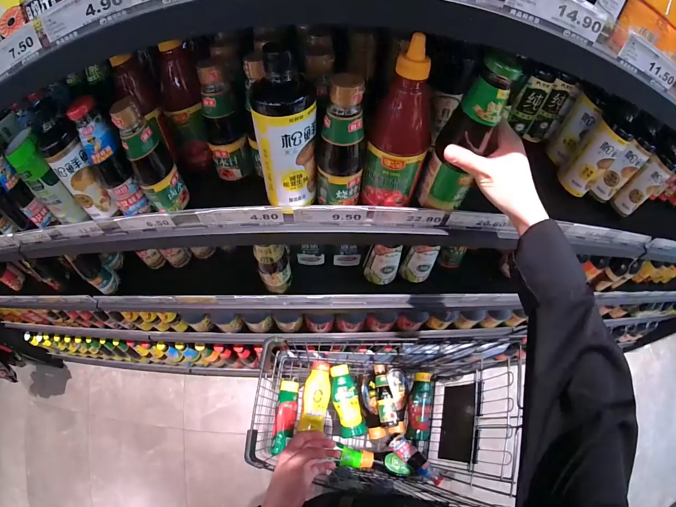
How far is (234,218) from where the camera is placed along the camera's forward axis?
412mm

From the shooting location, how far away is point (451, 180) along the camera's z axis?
37.1cm

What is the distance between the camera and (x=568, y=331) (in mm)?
265

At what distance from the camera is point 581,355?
25.4 cm

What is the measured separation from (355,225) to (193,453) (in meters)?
1.380

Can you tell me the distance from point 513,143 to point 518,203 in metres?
0.066

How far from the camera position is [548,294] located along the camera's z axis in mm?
286

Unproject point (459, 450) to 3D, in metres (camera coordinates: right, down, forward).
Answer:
(0.324, 0.519, 0.732)

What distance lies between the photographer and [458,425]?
0.766 m

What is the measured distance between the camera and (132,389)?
4.326 ft

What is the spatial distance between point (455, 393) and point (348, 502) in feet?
1.536

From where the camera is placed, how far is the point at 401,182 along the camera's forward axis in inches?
14.56

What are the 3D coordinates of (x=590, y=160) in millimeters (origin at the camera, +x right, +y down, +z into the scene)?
(396, -163, 403)

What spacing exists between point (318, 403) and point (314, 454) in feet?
1.665

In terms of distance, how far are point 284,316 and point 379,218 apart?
1.858 feet

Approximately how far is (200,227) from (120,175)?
0.450 feet

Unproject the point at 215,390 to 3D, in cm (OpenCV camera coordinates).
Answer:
(-57.3, 61.5, 137.1)

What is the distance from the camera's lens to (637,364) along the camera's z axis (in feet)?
4.221
